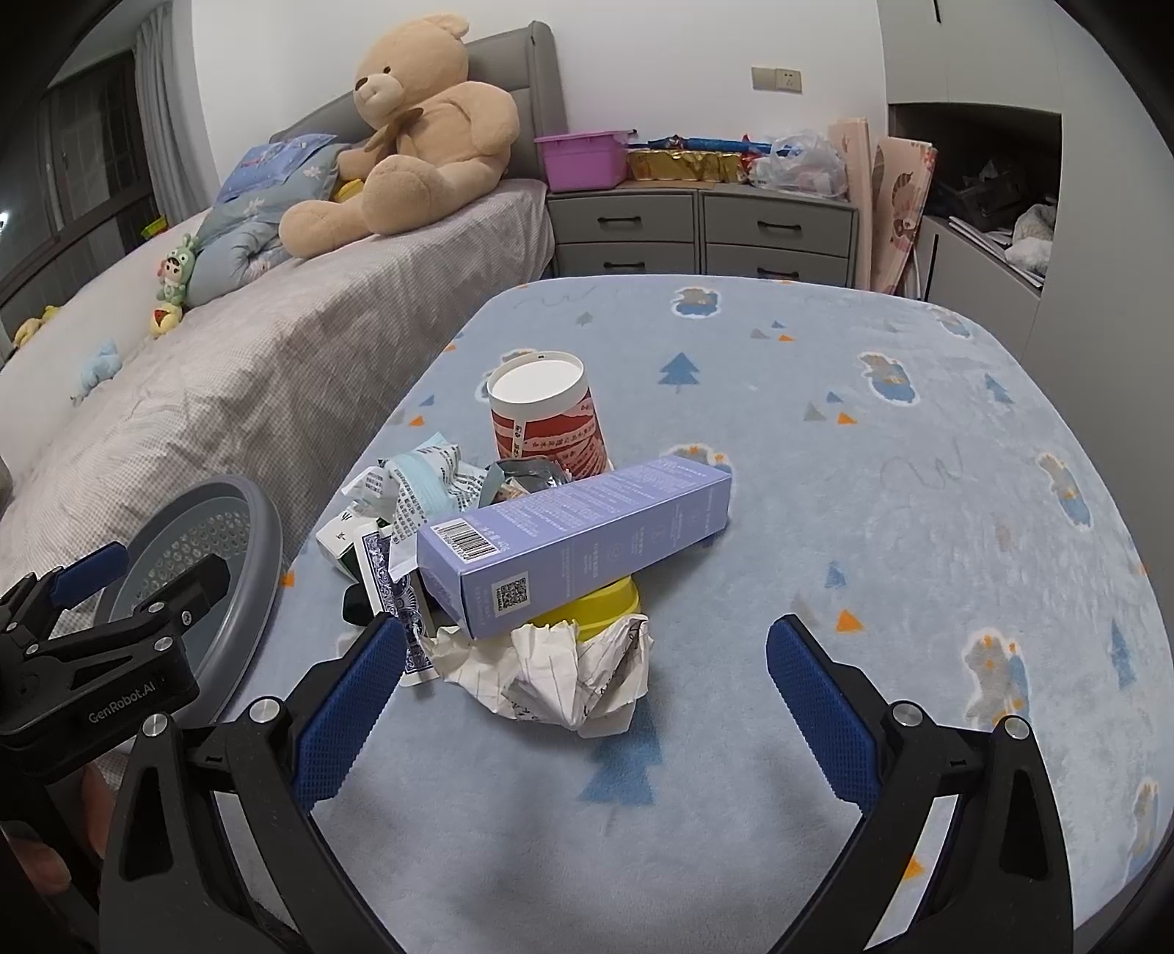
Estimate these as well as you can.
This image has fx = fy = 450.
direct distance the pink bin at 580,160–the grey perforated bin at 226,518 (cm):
126.2
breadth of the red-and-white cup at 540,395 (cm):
5.4
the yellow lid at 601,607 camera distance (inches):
7.2
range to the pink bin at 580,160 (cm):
104.9
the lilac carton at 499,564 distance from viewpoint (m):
0.149
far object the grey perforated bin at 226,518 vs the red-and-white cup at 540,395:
grey perforated bin
